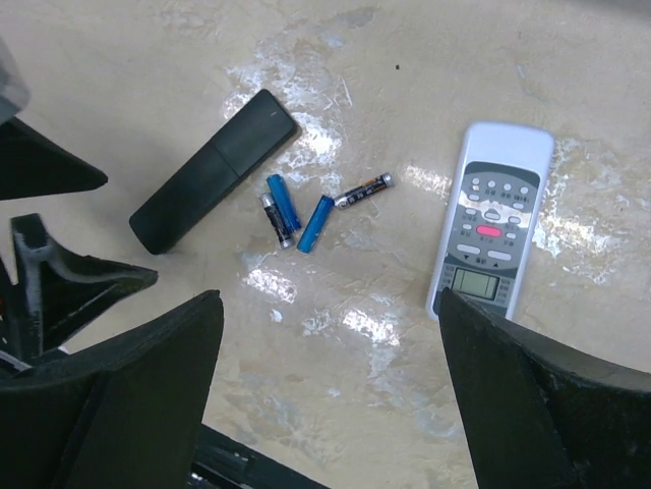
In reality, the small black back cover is 3.8 cm wide.
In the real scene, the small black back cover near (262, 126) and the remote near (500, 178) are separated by 16.4 cm, point to point.
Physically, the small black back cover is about 14.9 cm in length.
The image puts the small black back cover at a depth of 28.4 cm.
